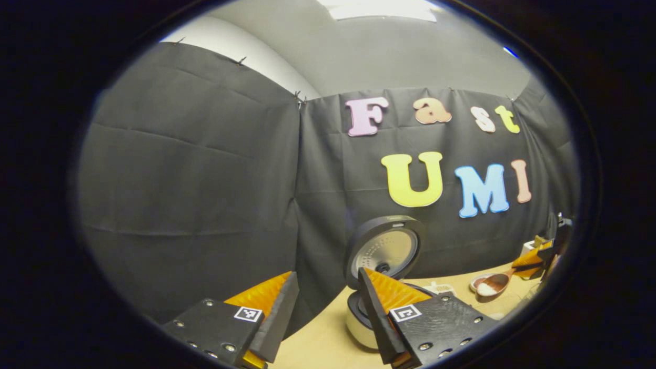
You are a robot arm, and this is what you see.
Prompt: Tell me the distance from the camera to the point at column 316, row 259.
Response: 0.897 m

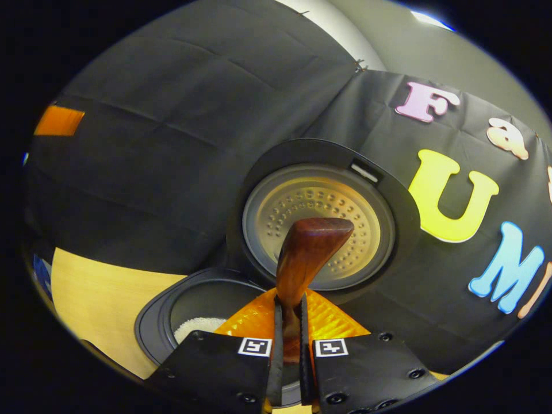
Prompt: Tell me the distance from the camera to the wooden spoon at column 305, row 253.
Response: 0.084 m

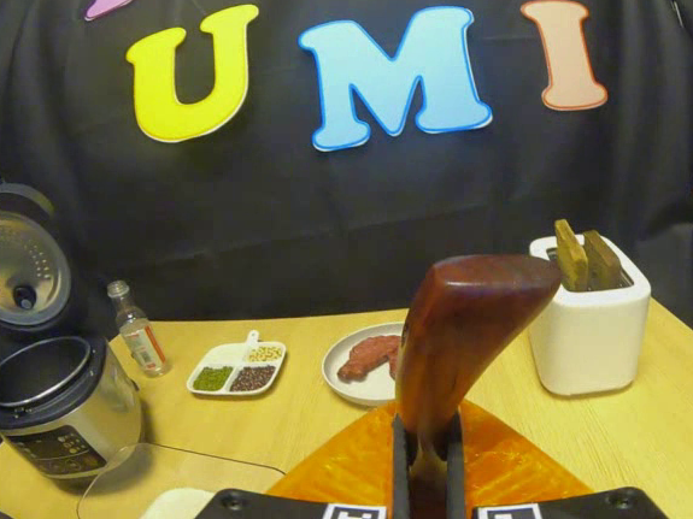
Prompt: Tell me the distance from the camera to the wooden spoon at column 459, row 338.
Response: 0.084 m

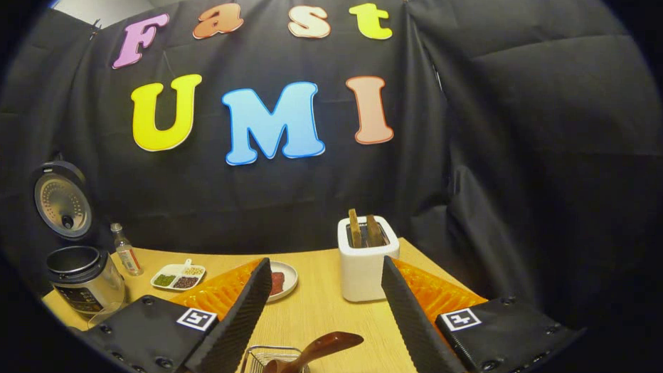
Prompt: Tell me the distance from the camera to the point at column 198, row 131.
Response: 0.722 m

